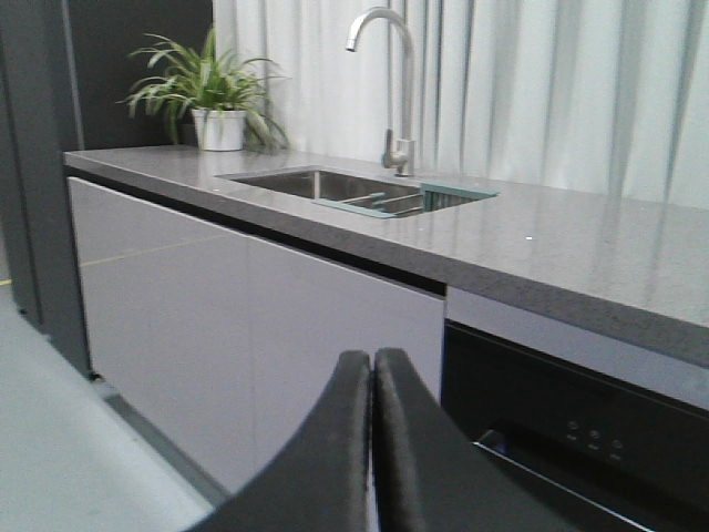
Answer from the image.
The camera is separated from the surface at (x=613, y=444) by 626 millimeters.
Of the tall steel faucet @ (x=407, y=100) and the potted plant @ (x=212, y=89), the camera is closer to the tall steel faucet.
The surface at (x=616, y=80) appears at a camera distance of 1137 millimeters.
The camera is separated from the surface at (x=396, y=407) by 91 millimeters.
As for the sink @ (x=300, y=184) and the surface at (x=243, y=306), the farther away is the sink @ (x=300, y=184).
Measured from the camera, the drying rack @ (x=382, y=201) is 1204 millimeters away.
The photo places the surface at (x=223, y=79) at a depth of 1743 millimeters.
